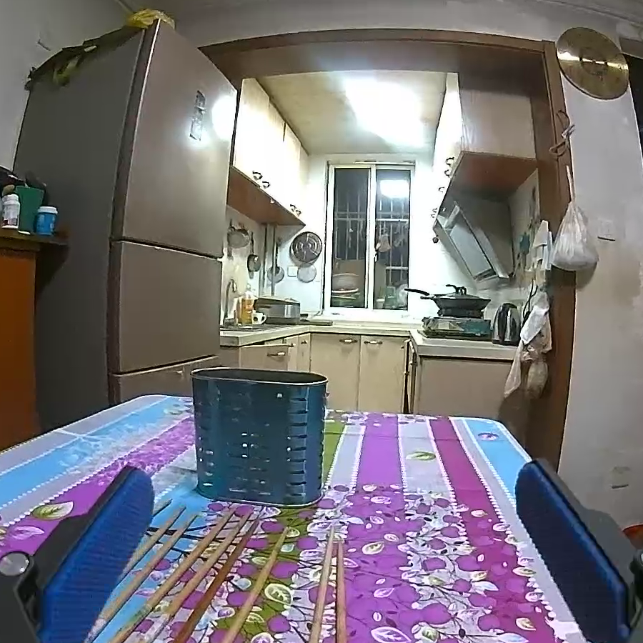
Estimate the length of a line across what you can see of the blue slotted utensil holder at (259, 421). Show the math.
True span ≈ 14.1 cm
Edge pixels: (196, 433), (322, 440)
Apparent span = √((322 − 196)² + (440 − 433)²) = 126 px
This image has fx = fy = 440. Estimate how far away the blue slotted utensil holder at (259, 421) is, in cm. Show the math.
Depth = focal length × true span / apparent span = 440 × 14.1 / 126 = 49.2 cm
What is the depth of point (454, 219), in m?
2.683
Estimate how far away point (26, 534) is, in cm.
32.2
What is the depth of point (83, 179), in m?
1.046
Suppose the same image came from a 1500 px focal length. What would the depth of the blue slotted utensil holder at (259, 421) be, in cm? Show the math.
Depth = focal length × true span / apparent span = 1500 × 14.1 / 126 = 167.9 cm
